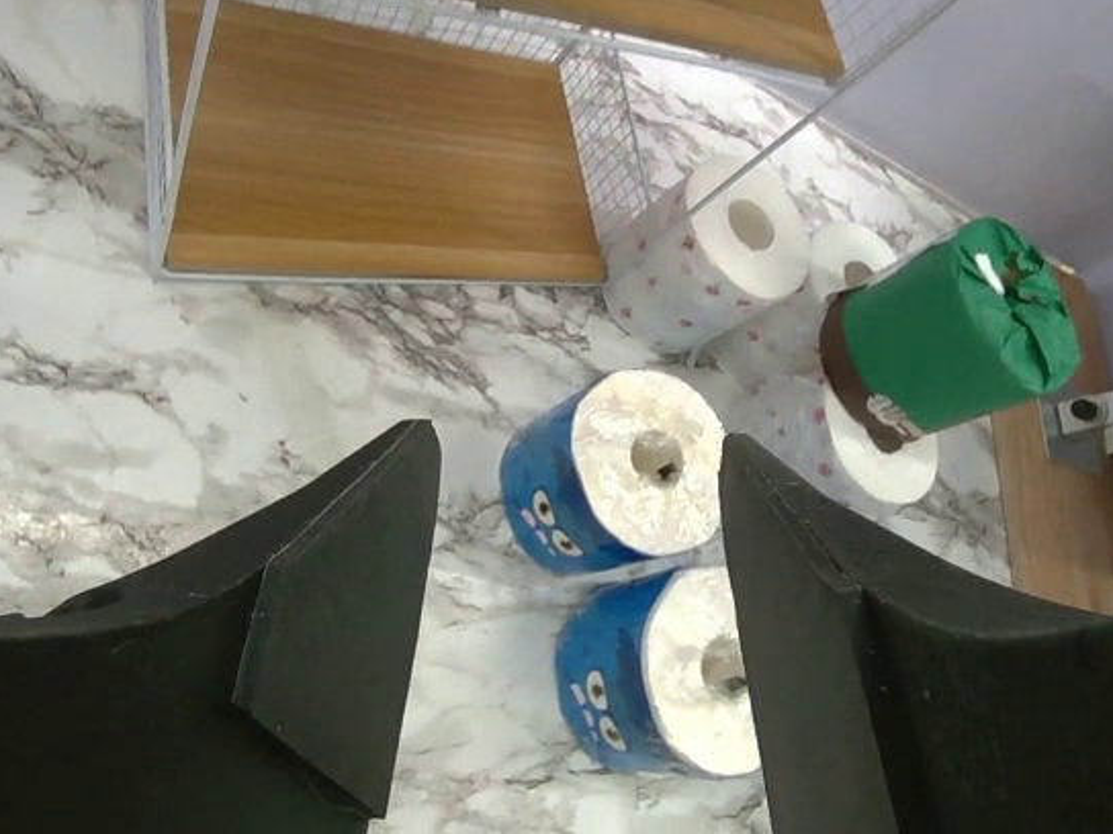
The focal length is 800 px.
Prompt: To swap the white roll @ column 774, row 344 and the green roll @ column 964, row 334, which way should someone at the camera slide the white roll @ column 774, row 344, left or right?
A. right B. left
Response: A.

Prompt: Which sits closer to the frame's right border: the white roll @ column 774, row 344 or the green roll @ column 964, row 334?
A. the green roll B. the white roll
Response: A.

